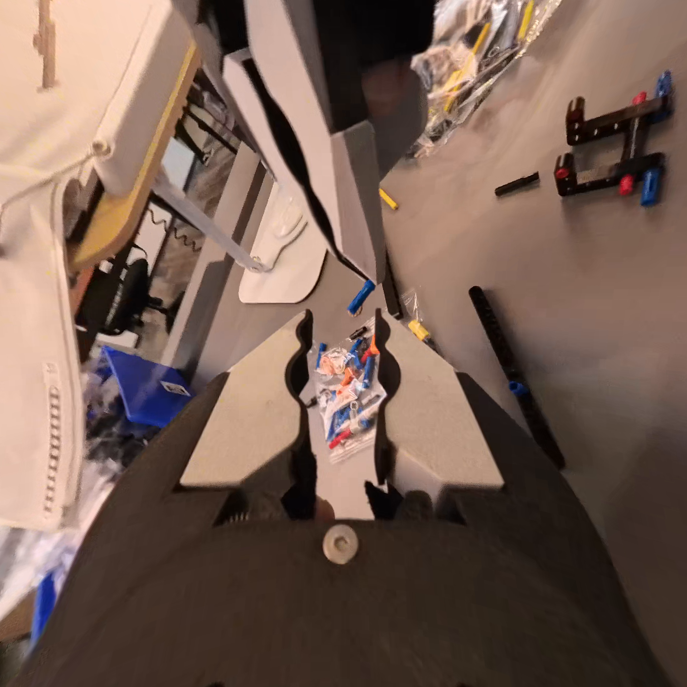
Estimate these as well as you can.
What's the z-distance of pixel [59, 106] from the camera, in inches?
7.7 in

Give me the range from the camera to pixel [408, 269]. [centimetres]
22.1 cm

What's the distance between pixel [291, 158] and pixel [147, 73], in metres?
0.179 m

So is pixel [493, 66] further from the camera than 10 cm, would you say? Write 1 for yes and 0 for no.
1

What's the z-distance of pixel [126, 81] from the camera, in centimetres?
19.4 cm

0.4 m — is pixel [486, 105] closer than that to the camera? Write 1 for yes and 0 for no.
1

